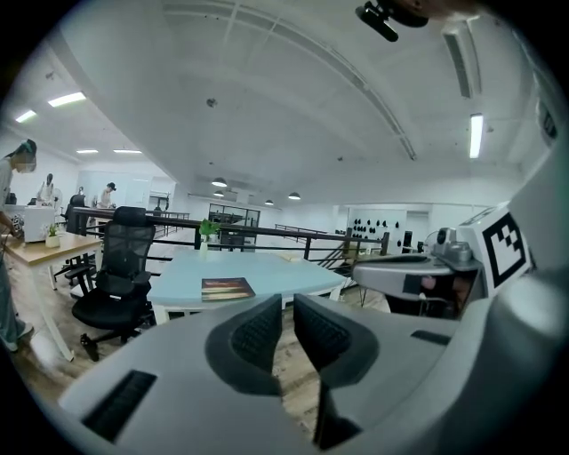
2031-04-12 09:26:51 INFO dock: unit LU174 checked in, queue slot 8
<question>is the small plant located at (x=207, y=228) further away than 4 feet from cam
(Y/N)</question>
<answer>N</answer>
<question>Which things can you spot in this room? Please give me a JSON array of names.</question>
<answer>["office chair", "table", "book", "wooden desk", "green plants", "railing", "ceiling lights", "people", "gripper fingers", "black and white square marker"]</answer>
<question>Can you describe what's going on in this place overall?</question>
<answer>This is a wide, fisheye view of a bright indoor workspace with white walls, ceiling lights and dark railings. A table with a book on it stands in the middle, next to a black office chair, and a few people are over on the left. Parts of a grey gripper with dark, ridged fingers fill the foreground.</answer>
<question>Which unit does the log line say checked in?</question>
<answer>The unit that checked in was LU174.</answer>
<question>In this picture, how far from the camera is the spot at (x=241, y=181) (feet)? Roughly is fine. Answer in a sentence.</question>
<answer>That's 20 feet.</answer>
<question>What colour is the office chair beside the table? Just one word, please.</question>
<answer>Black</answer>
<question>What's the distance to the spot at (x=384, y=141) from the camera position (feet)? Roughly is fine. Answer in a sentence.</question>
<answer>That's 8 feet.</answer>
